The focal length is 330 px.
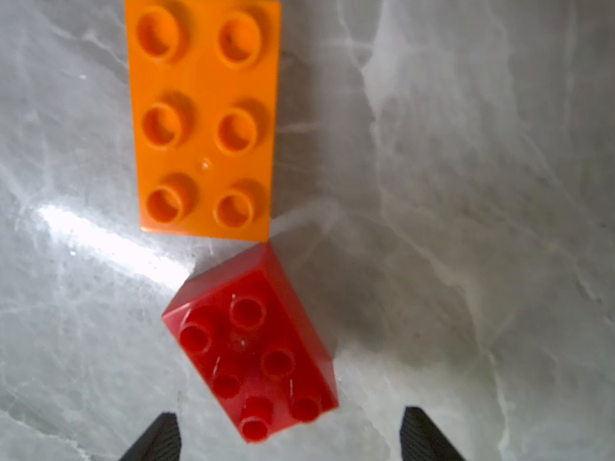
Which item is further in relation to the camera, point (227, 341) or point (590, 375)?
point (590, 375)

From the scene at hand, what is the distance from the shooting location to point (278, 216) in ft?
0.323

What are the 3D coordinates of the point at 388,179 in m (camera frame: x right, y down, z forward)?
(0.023, -0.014, 0.097)

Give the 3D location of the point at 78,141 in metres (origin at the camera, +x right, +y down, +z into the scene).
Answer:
(-0.066, -0.024, 0.089)

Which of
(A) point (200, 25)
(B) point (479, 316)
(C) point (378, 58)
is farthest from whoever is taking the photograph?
(B) point (479, 316)

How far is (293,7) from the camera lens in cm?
8.4

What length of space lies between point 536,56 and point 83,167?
126 mm

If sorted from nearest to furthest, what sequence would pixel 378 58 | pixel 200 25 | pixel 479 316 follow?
pixel 200 25
pixel 378 58
pixel 479 316

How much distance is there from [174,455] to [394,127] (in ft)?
0.350

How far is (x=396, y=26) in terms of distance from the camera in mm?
86

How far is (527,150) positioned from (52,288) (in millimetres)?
150

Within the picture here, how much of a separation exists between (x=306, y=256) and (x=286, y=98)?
0.043 metres

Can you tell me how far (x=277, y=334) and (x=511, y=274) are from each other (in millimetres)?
75

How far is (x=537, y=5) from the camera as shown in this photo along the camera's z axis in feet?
0.285

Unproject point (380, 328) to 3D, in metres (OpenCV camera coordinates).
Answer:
(0.024, 0.030, 0.111)

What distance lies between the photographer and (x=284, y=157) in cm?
9.4

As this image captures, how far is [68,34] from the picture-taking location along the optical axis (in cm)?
8.2

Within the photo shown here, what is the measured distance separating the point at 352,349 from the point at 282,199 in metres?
0.054

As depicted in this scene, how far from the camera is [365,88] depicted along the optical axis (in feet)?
0.295

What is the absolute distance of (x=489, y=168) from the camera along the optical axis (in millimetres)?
97

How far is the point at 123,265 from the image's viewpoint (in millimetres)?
100

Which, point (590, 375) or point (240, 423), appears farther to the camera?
point (590, 375)
